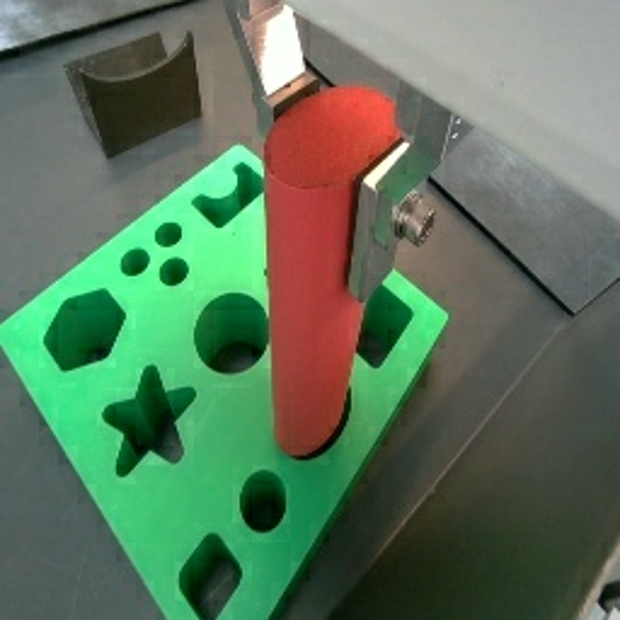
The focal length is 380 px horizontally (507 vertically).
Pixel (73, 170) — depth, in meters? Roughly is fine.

0.41 meters

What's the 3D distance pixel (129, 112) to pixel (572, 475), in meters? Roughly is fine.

0.45 meters

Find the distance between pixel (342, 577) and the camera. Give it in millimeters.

243 millimeters

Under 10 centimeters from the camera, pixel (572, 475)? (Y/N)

N

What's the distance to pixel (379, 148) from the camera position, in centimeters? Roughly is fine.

13 centimeters

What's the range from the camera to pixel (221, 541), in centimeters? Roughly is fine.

21 centimeters

